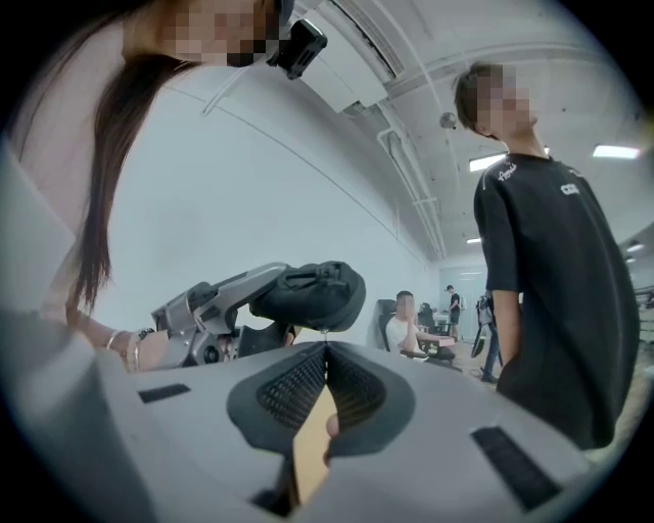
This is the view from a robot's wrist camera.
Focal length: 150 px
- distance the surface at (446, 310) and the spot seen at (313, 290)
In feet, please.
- 17.7 feet.
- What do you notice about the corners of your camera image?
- They're dark, from the fisheye lens.
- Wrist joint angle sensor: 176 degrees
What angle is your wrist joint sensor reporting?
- 176 degrees
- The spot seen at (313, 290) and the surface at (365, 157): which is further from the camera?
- The surface at (365, 157).
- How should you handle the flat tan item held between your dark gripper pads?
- Grip it gently but firmly, and keep clear of the fingers near it.
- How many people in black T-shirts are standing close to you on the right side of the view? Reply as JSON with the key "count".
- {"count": 1}
